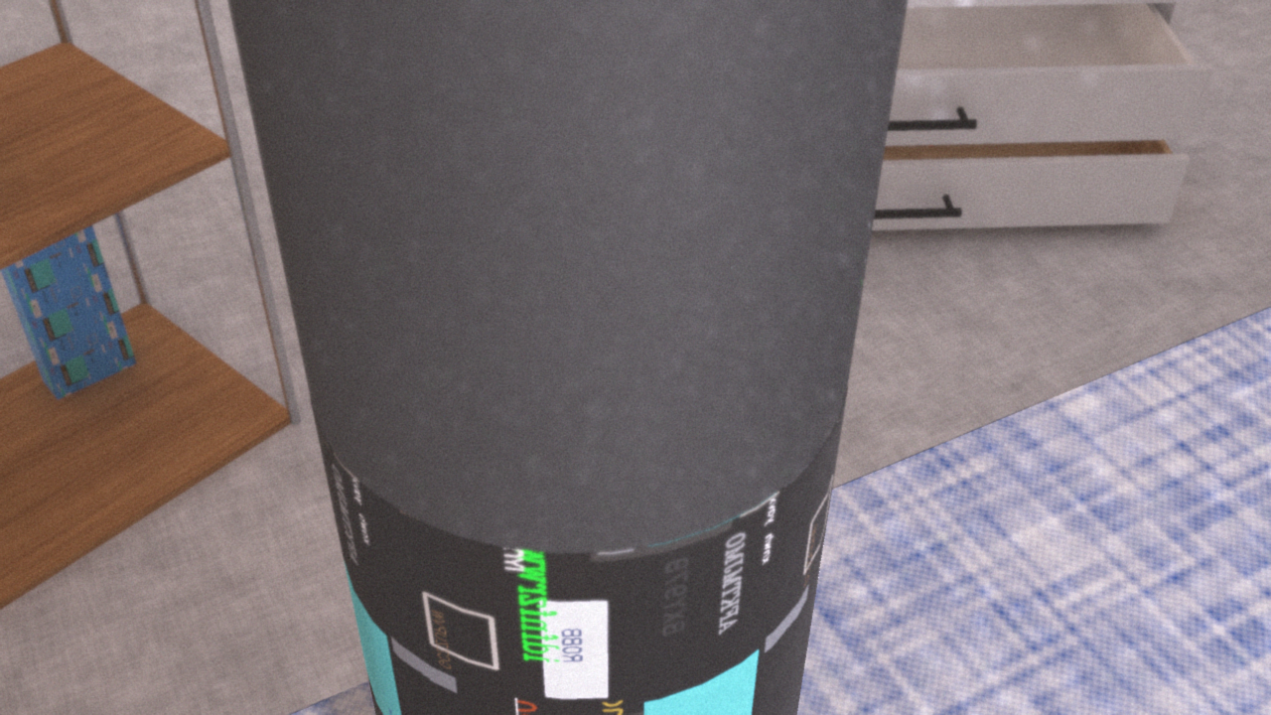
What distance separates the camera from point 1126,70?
4.781 feet

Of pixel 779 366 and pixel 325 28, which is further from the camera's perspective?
pixel 779 366

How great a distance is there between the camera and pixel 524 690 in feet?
0.70

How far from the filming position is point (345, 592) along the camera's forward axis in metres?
1.19

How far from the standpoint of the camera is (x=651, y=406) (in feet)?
0.57

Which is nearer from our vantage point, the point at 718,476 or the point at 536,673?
the point at 718,476

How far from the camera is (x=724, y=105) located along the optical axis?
0.15 metres

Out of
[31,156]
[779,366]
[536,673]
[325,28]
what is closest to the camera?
[325,28]

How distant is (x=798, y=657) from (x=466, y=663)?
0.220 feet

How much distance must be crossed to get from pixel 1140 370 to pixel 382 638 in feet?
1.02

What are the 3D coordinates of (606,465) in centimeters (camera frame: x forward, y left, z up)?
(17.9, 0.4, -1.4)

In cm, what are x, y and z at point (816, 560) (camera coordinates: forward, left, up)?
(23.3, -3.1, -3.5)

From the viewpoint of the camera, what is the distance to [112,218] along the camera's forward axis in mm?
1603

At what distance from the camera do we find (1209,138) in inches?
69.12

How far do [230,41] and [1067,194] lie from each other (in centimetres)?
116.2

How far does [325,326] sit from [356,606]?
0.238 feet

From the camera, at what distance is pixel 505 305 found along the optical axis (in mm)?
161

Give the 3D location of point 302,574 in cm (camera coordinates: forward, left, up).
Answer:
(120.8, 29.7, -19.4)

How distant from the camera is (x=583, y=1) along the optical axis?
0.14m

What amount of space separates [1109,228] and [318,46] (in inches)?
62.26

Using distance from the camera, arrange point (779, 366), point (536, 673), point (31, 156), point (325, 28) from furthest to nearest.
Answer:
1. point (31, 156)
2. point (536, 673)
3. point (779, 366)
4. point (325, 28)

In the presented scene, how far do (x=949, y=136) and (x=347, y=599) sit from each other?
818 mm

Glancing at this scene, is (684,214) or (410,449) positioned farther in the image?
(410,449)
